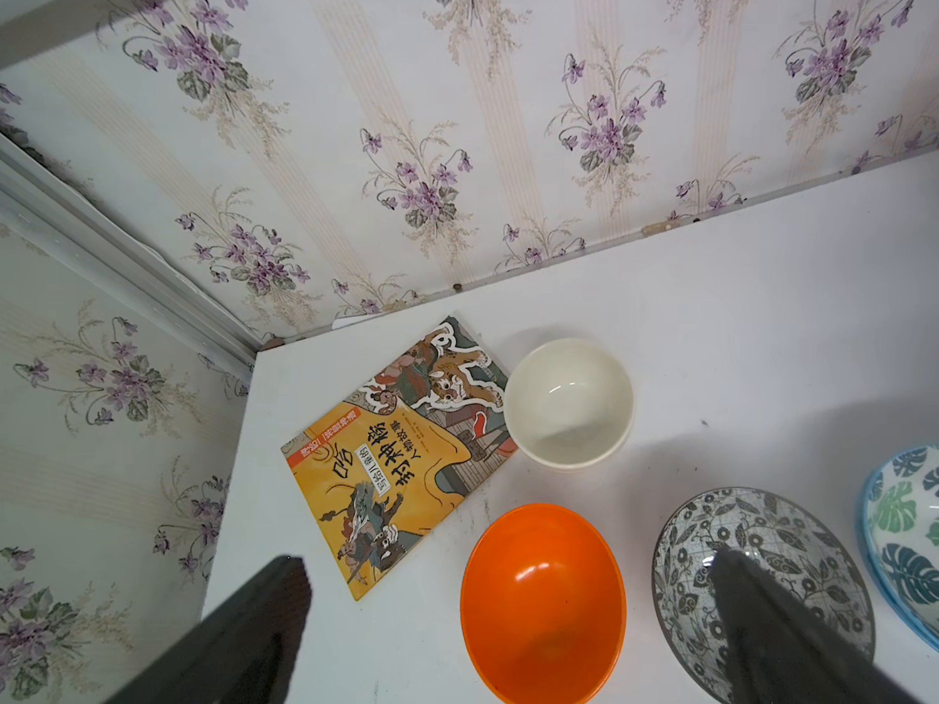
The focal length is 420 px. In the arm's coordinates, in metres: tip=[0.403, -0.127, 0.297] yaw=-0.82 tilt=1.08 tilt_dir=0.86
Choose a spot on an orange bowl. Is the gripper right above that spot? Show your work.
Orange bowl: pixel (542, 607)
Going straight down, the gripper lands at: (584, 620)
Offset right in the picture ≈ -0.031 m
Offset up in the picture ≈ 0.009 m
Picture right, in the arm's axes = (cos(yaw), sin(yaw)) = (cos(-0.82), sin(-0.82)) = (0.682, -0.731)
Picture up, in the arm's axes = (-sin(yaw), cos(yaw)) = (0.731, 0.682)
Move = offset right × picture right + offset up × picture up = -0.031 × (0.682, -0.731) + 0.009 × (0.731, 0.682) = (-0.015, 0.029) m
New position = tip + move = (0.403, -0.127) + (-0.015, 0.029) = (0.388, -0.098) m
Distance to move = √((-0.015)² + 0.029²) = 0.033 m
Lined up (within 0.02 m)? 0.033 ≥ 0.02, so no
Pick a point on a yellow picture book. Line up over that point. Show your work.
Yellow picture book: pixel (398, 451)
Going straight down, the gripper lands at: (584, 620)
Offset right in the picture ≈ -0.178 m
Offset up in the picture ≈ 0.141 m
Picture right, in the arm's axes = (cos(yaw), sin(yaw)) = (cos(-0.82), sin(-0.82)) = (0.682, -0.731)
Picture up, in the arm's axes = (-sin(yaw), cos(yaw)) = (0.731, 0.682)
Move = offset right × picture right + offset up × picture up = -0.178 × (0.682, -0.731) + 0.141 × (0.731, 0.682) = (-0.018, 0.226) m
New position = tip + move = (0.403, -0.127) + (-0.018, 0.226) = (0.385, 0.099) m
Distance to move = √((-0.018)² + 0.226²) = 0.227 m
Lined up already (within 0.02 m)? 0.227 ≥ 0.02, so no
